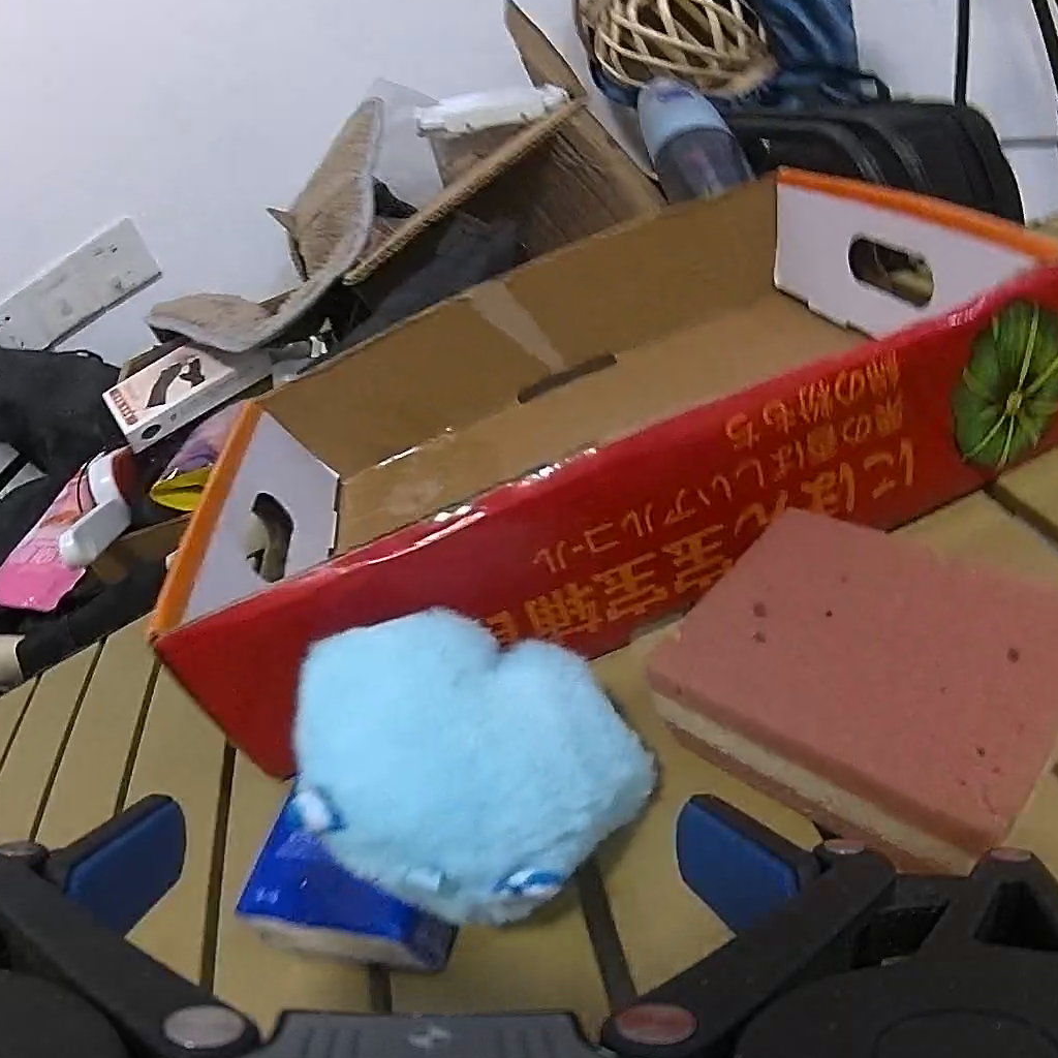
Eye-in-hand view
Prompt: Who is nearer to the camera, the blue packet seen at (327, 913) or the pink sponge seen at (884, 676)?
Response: The pink sponge is nearer.

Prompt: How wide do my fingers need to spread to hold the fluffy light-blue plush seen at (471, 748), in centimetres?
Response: Probably around 8.2 centimetres.

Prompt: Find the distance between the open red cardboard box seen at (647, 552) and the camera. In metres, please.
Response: About 0.220 metres.

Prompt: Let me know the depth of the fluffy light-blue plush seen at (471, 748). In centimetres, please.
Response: Roughly 16.5 centimetres from the viewpoint.

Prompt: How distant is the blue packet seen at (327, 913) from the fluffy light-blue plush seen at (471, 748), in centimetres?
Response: The distance is about 6.0 centimetres.

